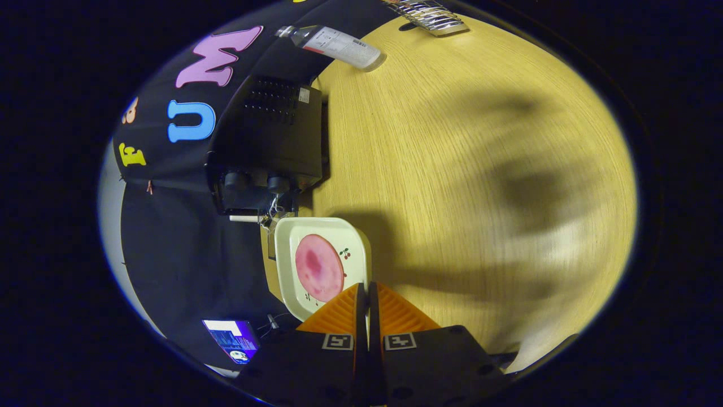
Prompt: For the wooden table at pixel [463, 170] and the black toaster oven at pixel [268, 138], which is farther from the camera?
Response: black toaster oven

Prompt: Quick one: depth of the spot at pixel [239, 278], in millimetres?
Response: 644

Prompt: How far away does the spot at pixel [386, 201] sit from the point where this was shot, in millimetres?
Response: 203

